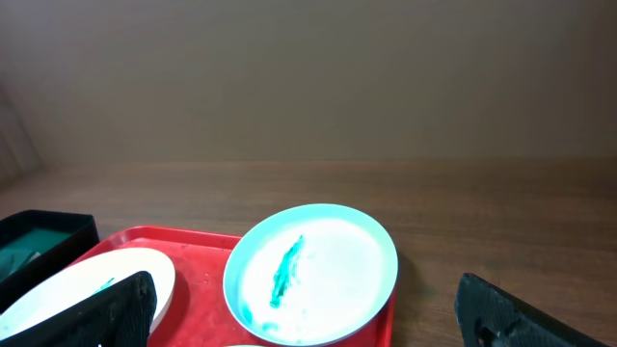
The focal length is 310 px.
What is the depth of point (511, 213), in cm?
41.7
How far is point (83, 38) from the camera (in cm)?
67.7
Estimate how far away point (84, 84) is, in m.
0.731
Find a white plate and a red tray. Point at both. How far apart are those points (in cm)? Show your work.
White plate: at (320, 244), depth ≈ 37.2 cm
Red tray: at (200, 324), depth ≈ 31.1 cm
Offset in the image plane ≈ 14.0 cm
Depth offset = 37.2 - 31.1 = 6.1 cm
Total distance = √(offset in the image plane² + depth offset²) = √(14.0² + 6.1²) = 15.3 cm
